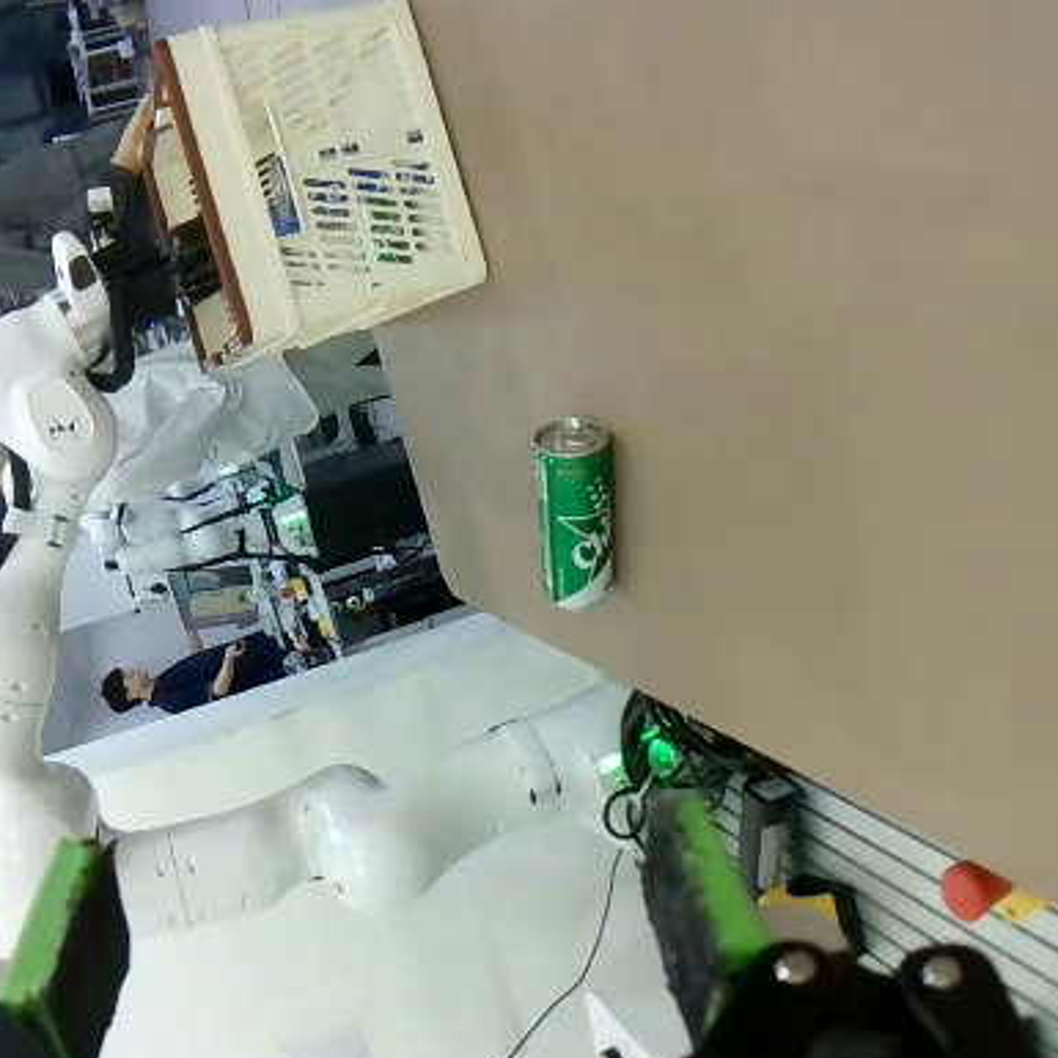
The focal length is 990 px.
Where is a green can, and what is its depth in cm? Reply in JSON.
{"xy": [575, 463], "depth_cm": 64.7}
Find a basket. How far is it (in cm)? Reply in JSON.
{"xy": [300, 169], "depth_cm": 70.8}
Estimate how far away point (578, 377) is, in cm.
67.8
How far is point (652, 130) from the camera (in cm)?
48.8
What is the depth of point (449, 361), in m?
0.928
